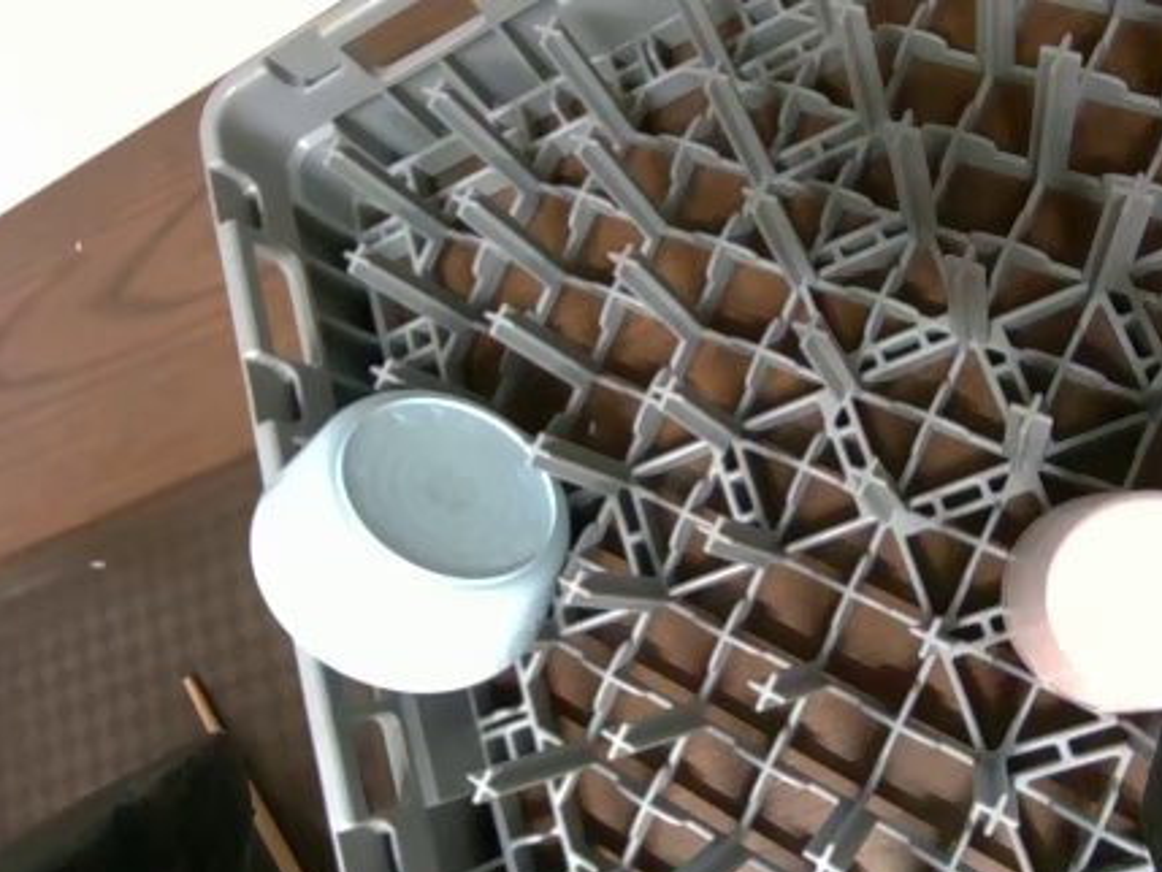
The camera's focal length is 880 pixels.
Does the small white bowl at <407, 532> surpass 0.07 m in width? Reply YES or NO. YES.
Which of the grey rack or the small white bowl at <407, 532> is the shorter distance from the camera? The small white bowl.
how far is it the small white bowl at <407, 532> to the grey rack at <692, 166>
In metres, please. 0.219 m.
